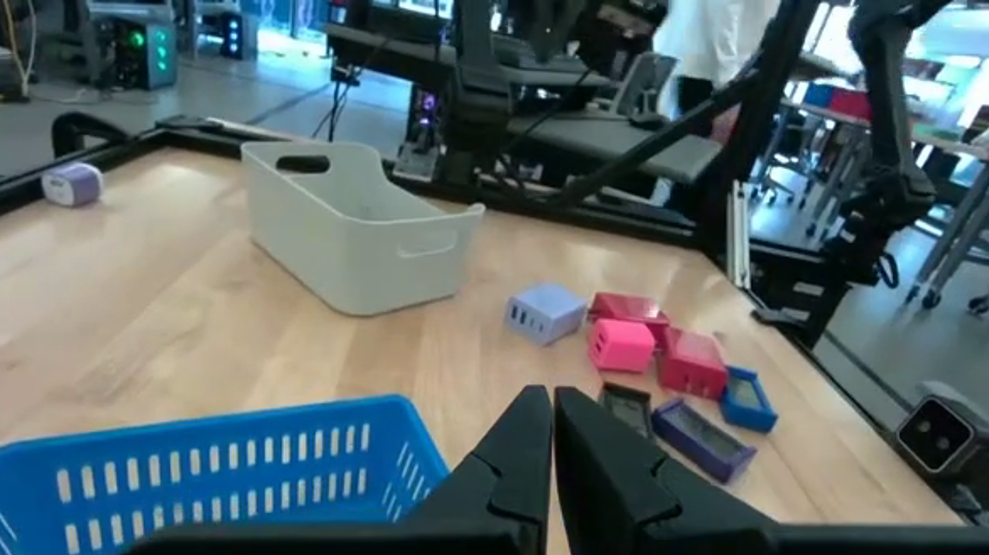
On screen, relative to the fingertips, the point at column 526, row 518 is lower.
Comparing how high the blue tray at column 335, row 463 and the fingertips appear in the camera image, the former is lower.
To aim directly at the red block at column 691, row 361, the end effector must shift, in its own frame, down.
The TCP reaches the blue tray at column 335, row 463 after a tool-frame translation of 8.8cm to the left, 10.0cm down and 11.9cm forward.
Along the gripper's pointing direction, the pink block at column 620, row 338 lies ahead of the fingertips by 29.5cm.
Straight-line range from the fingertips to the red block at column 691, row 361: 34.1cm.
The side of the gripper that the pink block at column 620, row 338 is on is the right.
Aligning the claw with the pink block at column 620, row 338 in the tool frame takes 8.3cm to the right and 11.1cm down.
